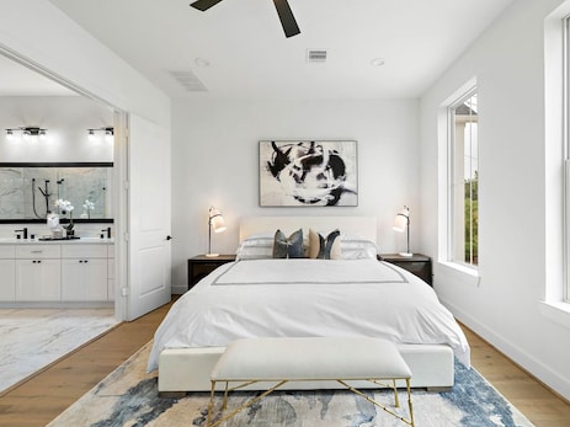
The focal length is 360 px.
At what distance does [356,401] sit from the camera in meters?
2.11

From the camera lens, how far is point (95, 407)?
7.24 ft

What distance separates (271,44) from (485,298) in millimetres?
2980

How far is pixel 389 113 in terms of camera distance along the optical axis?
187 inches

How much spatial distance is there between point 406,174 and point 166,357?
12.1 ft

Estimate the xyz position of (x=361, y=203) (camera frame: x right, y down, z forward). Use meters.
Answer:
(1.03, -0.13, 4.74)

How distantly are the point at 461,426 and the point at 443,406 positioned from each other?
19 centimetres

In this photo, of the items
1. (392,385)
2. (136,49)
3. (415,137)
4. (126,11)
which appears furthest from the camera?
(415,137)

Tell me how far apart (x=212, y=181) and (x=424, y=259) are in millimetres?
2904

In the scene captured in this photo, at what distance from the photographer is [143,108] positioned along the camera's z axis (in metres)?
4.29

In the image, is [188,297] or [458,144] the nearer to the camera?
[188,297]

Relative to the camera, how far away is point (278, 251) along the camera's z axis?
402 cm

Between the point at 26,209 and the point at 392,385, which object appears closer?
the point at 392,385

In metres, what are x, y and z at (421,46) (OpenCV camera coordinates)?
(1.27, -1.55, 3.23)

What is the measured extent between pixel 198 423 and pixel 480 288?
253 cm

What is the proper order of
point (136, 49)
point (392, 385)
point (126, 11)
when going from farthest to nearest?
point (136, 49), point (126, 11), point (392, 385)

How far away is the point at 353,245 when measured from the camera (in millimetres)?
4202

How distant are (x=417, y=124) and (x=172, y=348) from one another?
4025mm

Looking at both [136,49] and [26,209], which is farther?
[26,209]

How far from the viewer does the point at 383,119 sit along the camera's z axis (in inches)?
187

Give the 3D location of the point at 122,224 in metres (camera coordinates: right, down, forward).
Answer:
(-1.68, 0.11, 3.92)

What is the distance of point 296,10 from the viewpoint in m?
2.74

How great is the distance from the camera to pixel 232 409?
2.11 metres
